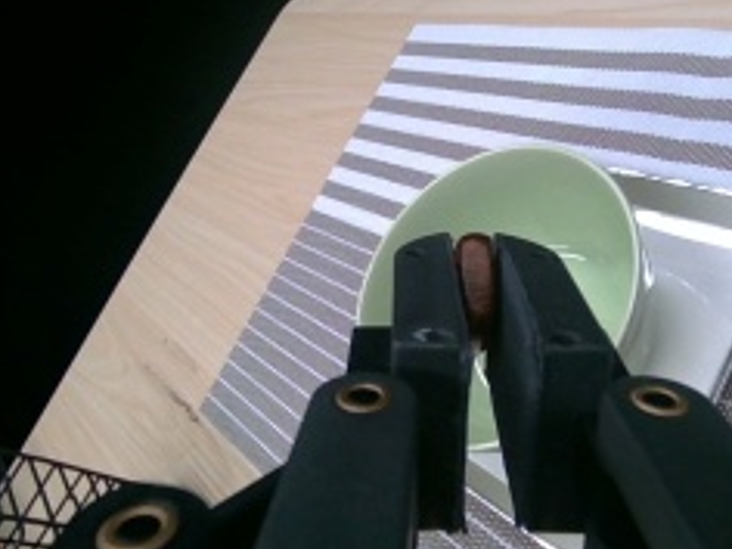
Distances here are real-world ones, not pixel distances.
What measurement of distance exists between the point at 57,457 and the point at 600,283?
0.457 metres

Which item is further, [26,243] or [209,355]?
[26,243]

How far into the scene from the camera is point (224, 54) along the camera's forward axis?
4.045ft

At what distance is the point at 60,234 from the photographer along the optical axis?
1.103 metres

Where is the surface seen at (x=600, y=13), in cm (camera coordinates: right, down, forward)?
(13.0, -14.4, 35.9)

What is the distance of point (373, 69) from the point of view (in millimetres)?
482

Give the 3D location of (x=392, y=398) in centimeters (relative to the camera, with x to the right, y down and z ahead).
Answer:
(0.3, 1.3, 7.0)

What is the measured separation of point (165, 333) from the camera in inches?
20.49

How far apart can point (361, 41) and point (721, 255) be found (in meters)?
0.333

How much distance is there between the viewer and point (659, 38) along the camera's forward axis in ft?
1.067

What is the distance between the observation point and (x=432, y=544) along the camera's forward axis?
0.302 metres

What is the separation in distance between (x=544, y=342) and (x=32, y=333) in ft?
3.864

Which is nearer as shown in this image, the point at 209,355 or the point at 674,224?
the point at 674,224

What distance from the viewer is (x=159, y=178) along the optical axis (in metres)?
1.198

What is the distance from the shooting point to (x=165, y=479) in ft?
1.469

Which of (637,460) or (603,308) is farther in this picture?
(603,308)

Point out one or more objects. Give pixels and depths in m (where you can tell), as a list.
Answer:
- fork handle (476,286)
- bowl (553,215): 0.282 m

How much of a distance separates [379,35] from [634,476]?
1.558ft
